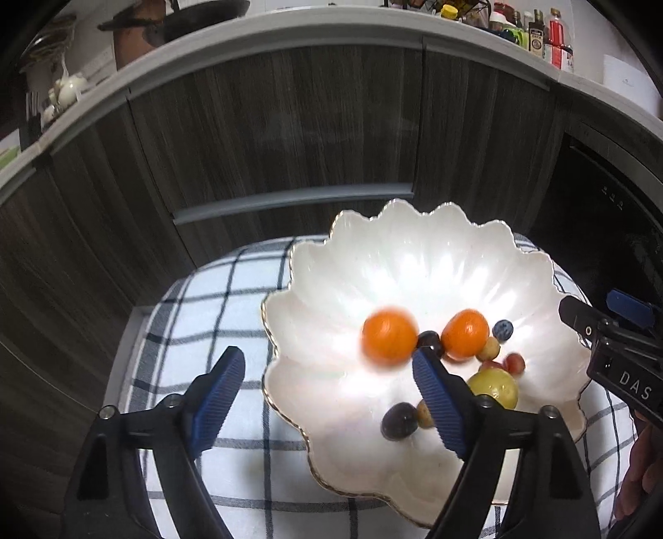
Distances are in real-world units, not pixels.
Input: Measure the straight-line distance from point <500, 121> to point <289, 394>.
Output: 24.9 inches
Input: Which of point <447, 85> and point <535, 288> is at the front, depth-wise?
Output: Point <535, 288> is the nearer one.
Input: Given point <289, 394> and point <331, 181>, return the one closer to the camera.
Output: Point <289, 394>, I think.
Input: Say the depth of point <478, 293>.
Output: The depth is 9.5 inches.
Input: depth of point <500, 121>
Output: About 15.0 inches.
Input: what is distance between point <160, 190> and point <535, 288>
Output: Close to 27.2 inches.
Input: What depth does the camera see point <160, 190> at?
Output: Roughly 18.4 inches from the viewpoint.
